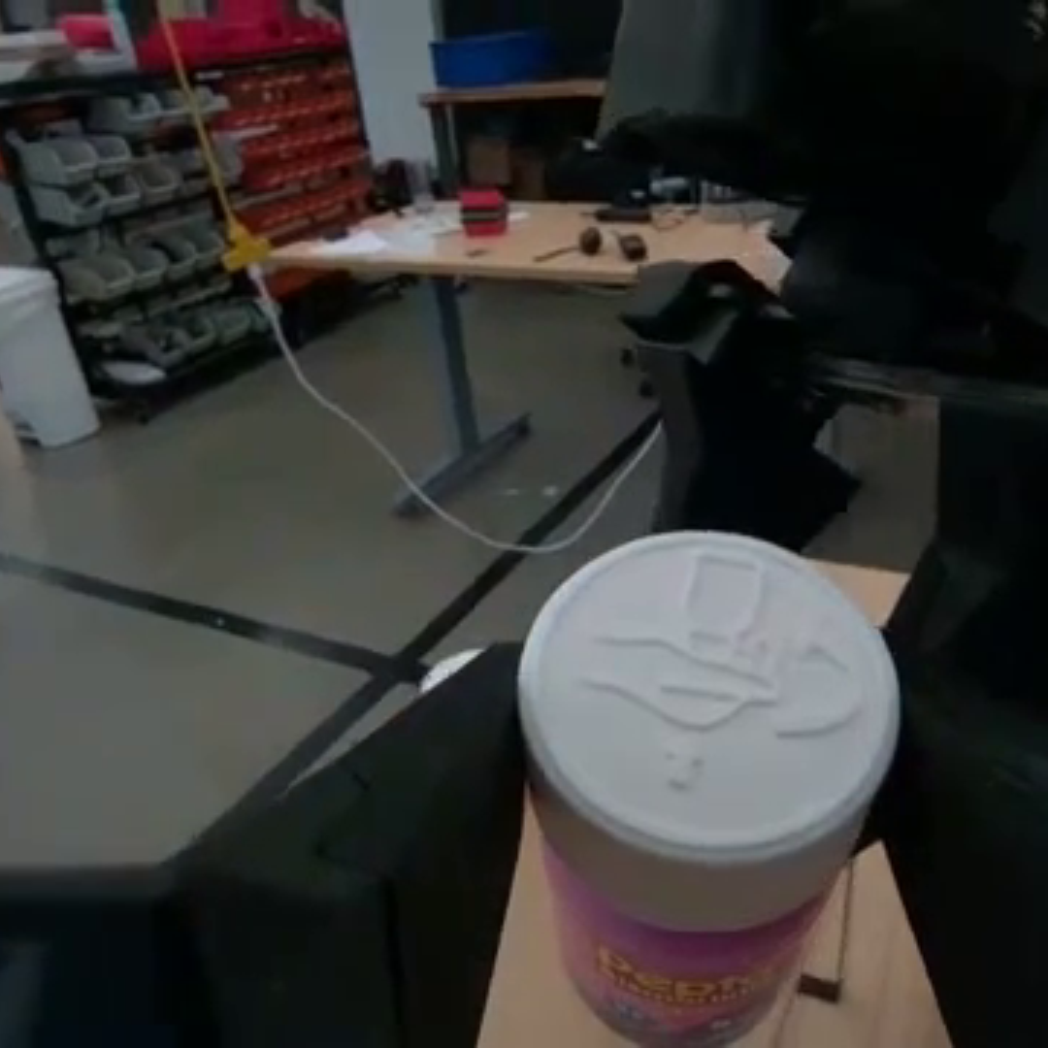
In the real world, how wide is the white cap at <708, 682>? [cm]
4 centimeters

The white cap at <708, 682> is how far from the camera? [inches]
4 inches

